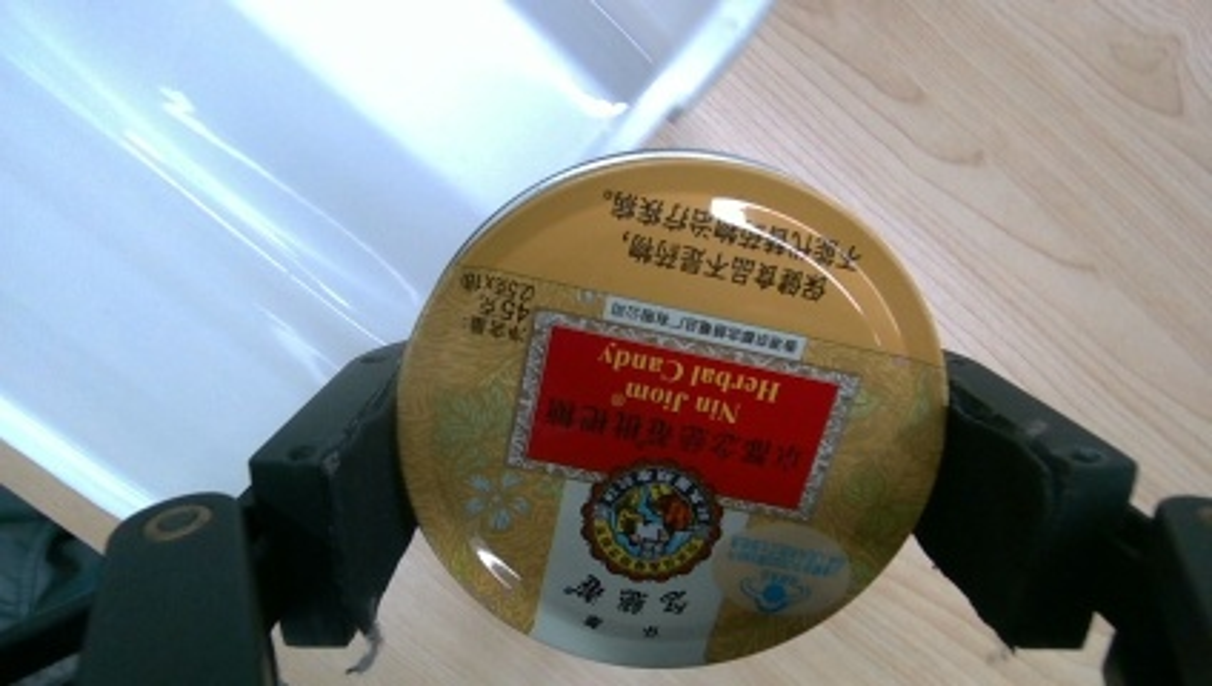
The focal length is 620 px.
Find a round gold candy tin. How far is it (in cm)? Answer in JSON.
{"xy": [676, 384], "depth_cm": 6.7}
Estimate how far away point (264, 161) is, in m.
0.226
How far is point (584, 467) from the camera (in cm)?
7.0
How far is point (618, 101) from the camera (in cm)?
22.6
